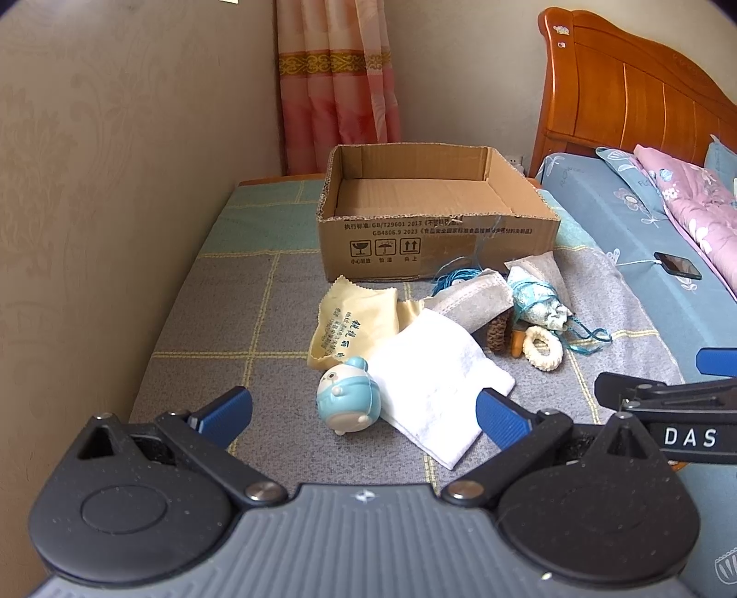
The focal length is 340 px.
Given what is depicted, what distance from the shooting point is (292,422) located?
0.250 m

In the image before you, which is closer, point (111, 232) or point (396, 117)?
point (111, 232)

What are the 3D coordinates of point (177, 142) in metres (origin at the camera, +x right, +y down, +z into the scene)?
(-0.236, -0.211, 0.350)

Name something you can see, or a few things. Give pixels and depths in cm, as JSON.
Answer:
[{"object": "cardboard box", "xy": [438, 239], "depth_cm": 32.3}, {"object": "blue toy", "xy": [348, 396], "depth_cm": 21.9}]

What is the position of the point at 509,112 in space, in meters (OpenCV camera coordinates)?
(0.582, -0.797, 1.129)

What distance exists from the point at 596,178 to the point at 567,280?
2.828ft

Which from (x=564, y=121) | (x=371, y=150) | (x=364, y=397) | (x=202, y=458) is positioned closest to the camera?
(x=202, y=458)

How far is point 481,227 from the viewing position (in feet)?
1.028

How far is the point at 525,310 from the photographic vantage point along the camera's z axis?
294 millimetres

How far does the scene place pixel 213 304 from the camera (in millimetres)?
344

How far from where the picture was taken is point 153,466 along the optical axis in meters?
0.060

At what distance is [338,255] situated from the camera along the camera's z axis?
13.15 inches

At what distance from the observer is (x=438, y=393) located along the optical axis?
0.249 meters

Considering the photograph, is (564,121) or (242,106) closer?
(242,106)

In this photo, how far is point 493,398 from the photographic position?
0.122m

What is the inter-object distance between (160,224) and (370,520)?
39.3 cm

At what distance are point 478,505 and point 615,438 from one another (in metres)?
0.049

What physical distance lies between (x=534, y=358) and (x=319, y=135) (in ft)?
2.668
